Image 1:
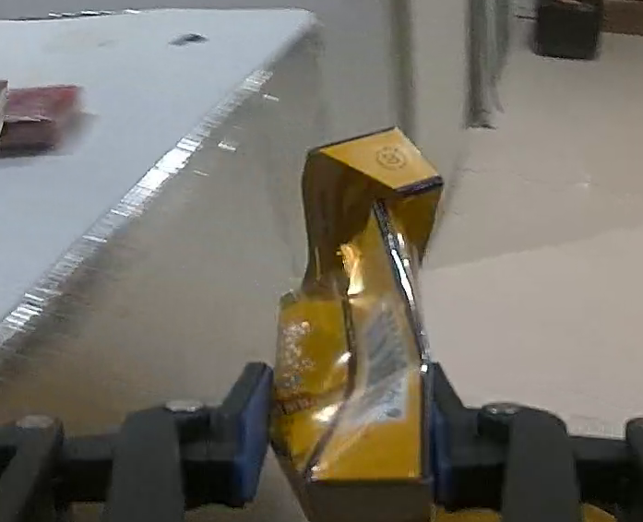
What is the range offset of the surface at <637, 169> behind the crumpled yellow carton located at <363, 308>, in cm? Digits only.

159

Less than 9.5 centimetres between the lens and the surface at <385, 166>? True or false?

false

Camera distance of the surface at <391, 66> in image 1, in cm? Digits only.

120

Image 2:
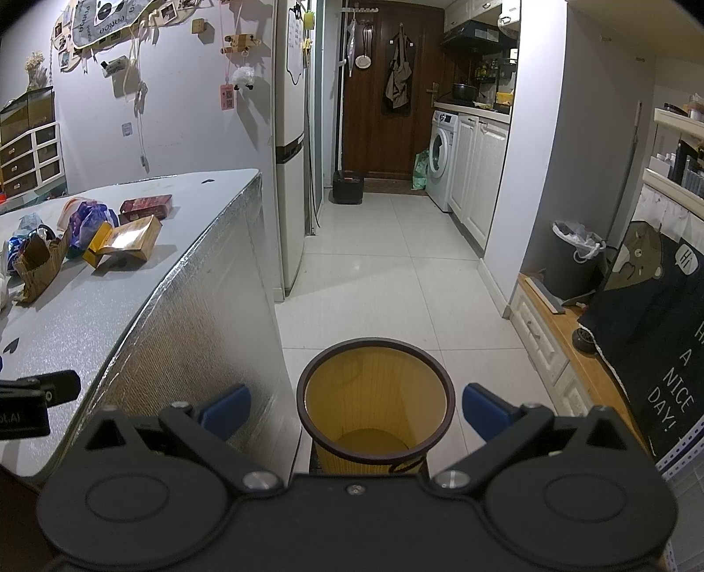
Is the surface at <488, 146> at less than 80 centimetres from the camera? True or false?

false

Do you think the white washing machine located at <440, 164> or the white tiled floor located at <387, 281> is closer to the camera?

white tiled floor

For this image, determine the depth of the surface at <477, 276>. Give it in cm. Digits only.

181

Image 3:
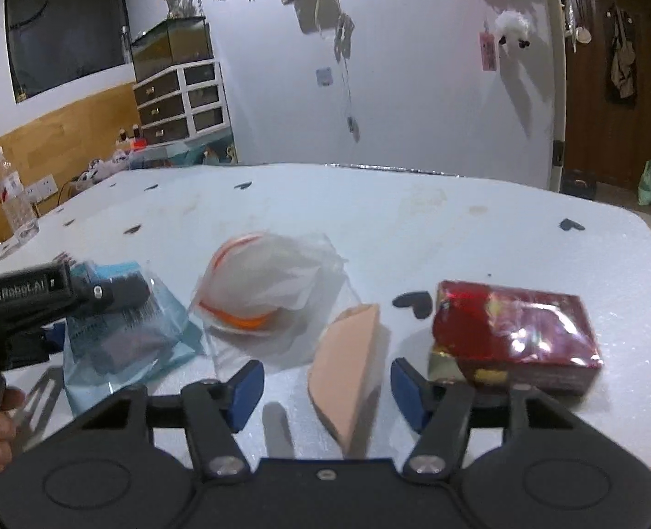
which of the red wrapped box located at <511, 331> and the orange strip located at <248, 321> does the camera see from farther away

orange strip

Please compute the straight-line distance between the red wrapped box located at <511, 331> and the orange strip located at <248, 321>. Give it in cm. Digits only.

15

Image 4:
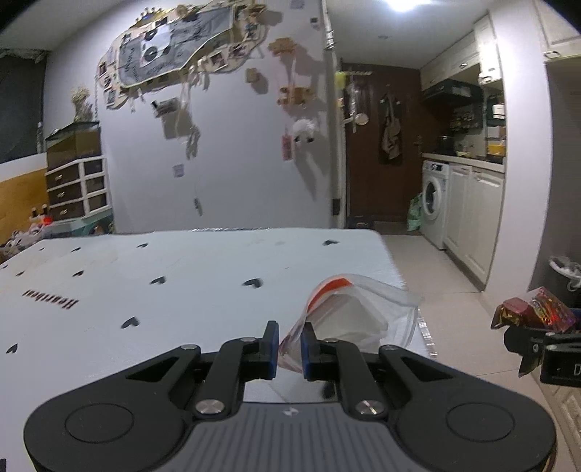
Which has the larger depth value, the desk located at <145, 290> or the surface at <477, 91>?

surface at <477, 91>

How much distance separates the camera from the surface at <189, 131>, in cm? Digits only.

103

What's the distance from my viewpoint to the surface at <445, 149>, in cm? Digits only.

232

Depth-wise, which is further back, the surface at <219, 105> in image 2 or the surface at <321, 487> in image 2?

surface at <219, 105> in image 2

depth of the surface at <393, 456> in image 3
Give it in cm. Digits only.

13

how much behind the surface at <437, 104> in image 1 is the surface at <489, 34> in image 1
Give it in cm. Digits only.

40

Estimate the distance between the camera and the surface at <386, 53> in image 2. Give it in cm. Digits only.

242

